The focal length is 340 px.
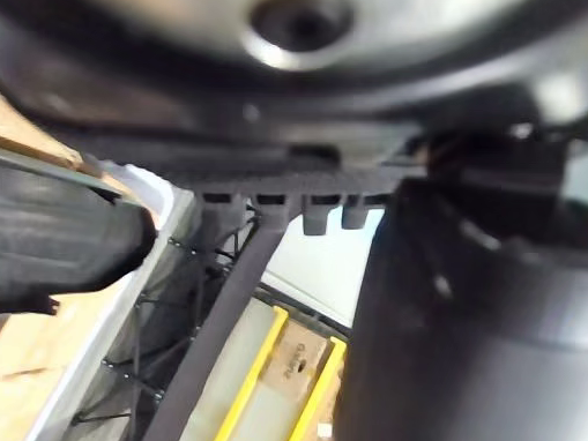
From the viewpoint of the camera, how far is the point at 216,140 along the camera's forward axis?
51mm

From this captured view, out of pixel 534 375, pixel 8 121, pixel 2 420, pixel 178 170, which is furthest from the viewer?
pixel 2 420

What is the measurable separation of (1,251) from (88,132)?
34.5 centimetres

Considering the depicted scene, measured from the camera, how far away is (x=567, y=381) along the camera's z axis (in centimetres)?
3.9

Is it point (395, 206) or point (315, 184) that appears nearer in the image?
point (395, 206)

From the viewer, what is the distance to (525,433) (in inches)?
1.58

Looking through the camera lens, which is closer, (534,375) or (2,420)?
(534,375)

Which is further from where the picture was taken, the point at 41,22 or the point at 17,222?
the point at 17,222

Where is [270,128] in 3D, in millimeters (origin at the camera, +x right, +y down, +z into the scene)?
(-3, -12, 48)

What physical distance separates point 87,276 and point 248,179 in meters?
0.430

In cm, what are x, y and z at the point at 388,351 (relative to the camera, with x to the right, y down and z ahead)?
(1.4, 1.9, 4.9)

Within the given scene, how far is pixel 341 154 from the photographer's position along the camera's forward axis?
0.054 m

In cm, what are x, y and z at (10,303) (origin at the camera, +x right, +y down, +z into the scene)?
(-26.6, 7.9, 32.8)

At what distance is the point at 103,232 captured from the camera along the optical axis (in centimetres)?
41.6

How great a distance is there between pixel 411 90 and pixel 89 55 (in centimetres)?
3.8

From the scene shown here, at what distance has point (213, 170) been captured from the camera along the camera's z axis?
6.2 centimetres

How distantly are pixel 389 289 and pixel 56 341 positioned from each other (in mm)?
523

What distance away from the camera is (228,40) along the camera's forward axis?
0.138 ft

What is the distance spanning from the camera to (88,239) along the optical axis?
396 mm

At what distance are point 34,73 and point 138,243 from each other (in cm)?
48.2

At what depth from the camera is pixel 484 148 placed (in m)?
0.050

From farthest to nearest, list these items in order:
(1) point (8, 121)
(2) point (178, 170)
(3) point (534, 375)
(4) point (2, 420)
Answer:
(4) point (2, 420) > (1) point (8, 121) > (2) point (178, 170) > (3) point (534, 375)
